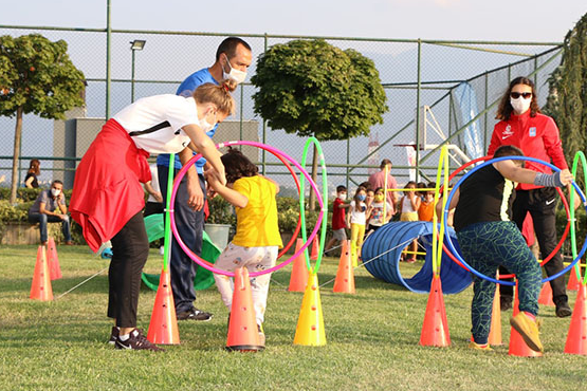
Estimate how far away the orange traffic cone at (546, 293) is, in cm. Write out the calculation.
Opposite edges: (545, 282), (547, 306)
Physical span ≈ 25.2 cm
Span in the image = sqrt((547 - 545)^2 + (306 - 282)^2) = 24 px
Focal length ≈ 840 px
Depth = focal length * physical span / span in the image = 840 * 25.2 / 24 = 882.0 cm
